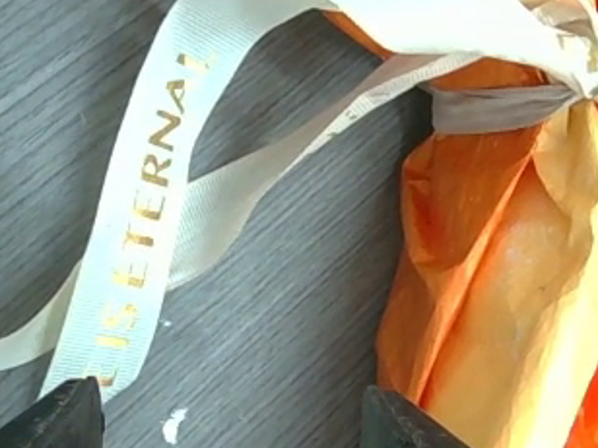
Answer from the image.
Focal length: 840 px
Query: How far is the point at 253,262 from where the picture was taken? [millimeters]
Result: ~232 millimeters
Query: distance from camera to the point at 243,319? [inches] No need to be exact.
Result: ~9 inches
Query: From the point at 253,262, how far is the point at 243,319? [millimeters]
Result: ~16 millimeters
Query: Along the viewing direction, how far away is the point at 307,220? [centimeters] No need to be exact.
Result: ~24 centimeters
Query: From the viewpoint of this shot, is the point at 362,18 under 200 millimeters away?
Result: Yes
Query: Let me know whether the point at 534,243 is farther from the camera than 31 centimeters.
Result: No
